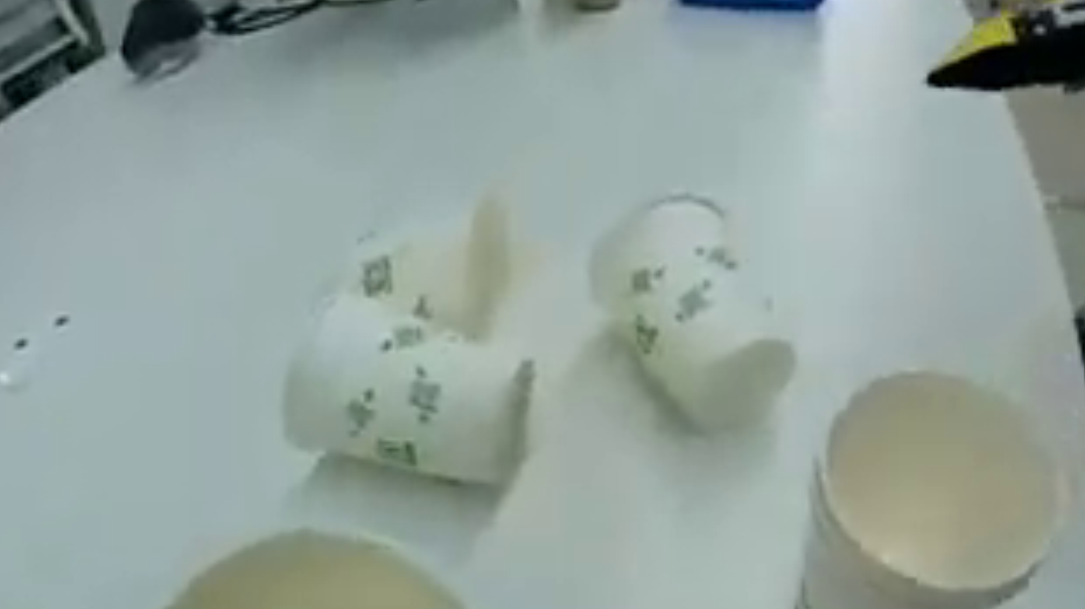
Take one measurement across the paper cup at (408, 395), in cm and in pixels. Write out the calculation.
Actual size: about 5.6 cm
Opposite edges: (394, 464), (424, 324)
Size in the image = sqrt((424 - 394)^2 + (464 - 324)^2) = 143 px
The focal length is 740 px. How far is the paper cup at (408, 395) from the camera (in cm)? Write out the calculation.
Depth = focal length * actual size / size in the image = 740 * 5.6 / 143 = 29.0 cm
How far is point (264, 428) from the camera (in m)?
0.35
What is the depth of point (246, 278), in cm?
45.5
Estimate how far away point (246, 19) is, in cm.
97.6
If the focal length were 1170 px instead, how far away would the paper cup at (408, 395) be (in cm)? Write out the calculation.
Depth = focal length * actual size / size in the image = 1170 * 5.6 / 143 = 45.8 cm
